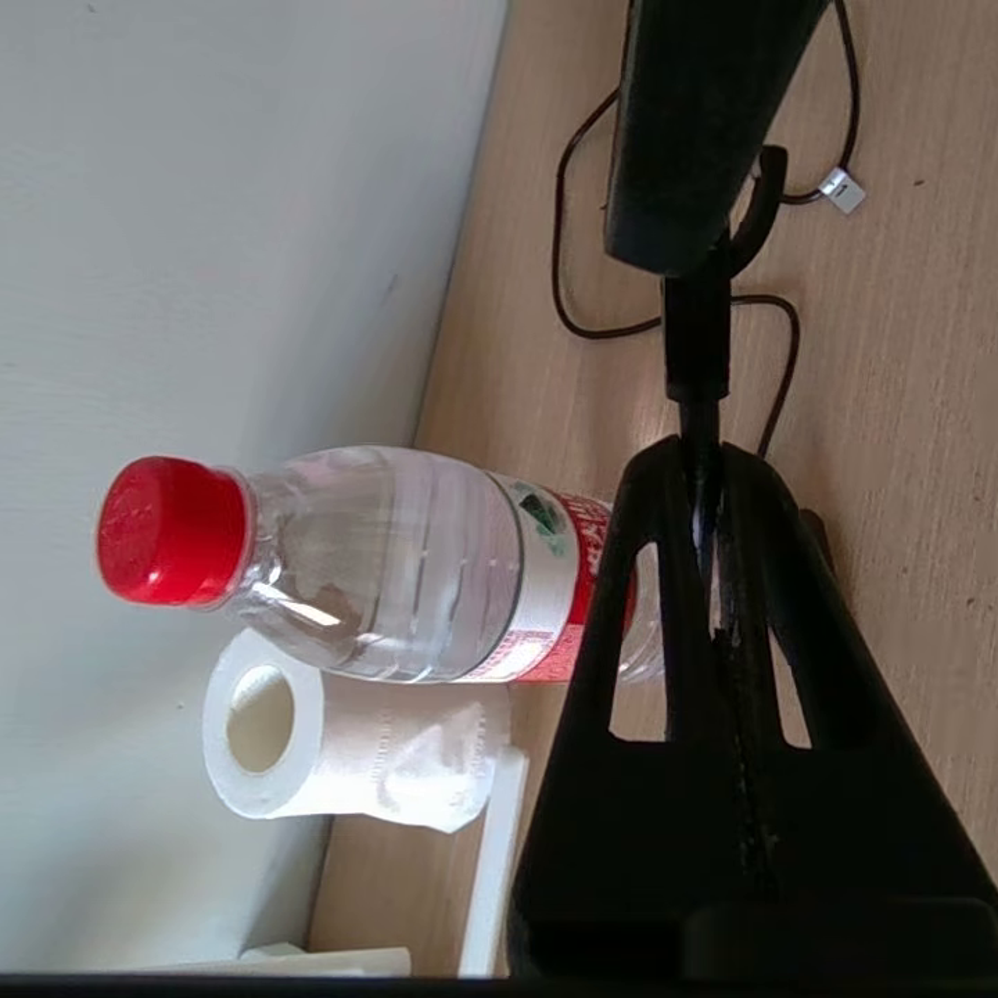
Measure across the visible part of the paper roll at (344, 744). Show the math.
Physical size ≈ 12.2 cm
Opposite edges: (203, 713), (491, 778)
Apparent size = √((491 - 203)² + (778 - 713)²) = 295 px
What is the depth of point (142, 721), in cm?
38.9
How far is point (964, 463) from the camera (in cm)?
31.5
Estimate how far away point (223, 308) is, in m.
0.401
